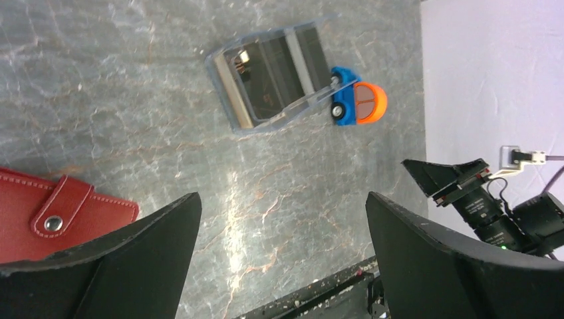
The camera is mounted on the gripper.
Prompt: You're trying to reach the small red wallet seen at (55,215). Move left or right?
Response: That's left.

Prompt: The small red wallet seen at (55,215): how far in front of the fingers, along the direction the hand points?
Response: It's 1.4 cm.

